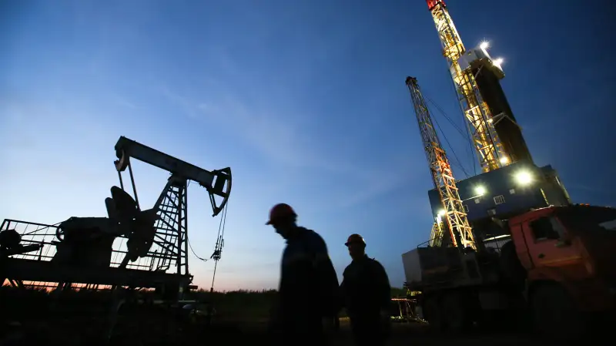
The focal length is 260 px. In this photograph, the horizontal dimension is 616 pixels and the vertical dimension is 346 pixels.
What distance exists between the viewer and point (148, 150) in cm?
1313

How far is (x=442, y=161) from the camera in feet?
105

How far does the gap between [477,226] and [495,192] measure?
412 centimetres

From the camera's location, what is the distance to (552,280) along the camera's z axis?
6215 millimetres

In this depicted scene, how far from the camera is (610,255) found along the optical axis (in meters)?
5.79

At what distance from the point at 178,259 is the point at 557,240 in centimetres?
1390

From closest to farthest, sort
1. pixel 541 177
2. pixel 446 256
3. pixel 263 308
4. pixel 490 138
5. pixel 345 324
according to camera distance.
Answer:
1. pixel 446 256
2. pixel 345 324
3. pixel 263 308
4. pixel 541 177
5. pixel 490 138

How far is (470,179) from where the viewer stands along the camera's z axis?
30.6 m

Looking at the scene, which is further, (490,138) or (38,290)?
(490,138)

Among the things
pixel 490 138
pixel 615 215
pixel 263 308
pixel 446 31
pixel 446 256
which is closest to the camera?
pixel 615 215

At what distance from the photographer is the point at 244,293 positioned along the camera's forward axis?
20766mm

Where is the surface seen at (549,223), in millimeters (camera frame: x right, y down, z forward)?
(6078, 1279, 6645)

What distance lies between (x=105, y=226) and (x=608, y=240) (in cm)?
1559

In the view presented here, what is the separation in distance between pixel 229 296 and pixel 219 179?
1068cm

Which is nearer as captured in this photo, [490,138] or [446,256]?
[446,256]

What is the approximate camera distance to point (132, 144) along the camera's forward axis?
12703mm

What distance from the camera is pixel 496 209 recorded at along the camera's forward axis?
27.3 m

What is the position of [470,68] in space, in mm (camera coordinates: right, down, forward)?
(20845, -13404, 33781)

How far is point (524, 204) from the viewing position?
83.2 feet

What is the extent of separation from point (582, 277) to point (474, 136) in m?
34.2

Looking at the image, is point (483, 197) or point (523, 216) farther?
point (483, 197)

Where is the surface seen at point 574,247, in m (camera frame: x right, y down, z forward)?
(6.00, 1.69, 5.96)

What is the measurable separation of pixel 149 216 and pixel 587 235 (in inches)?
594
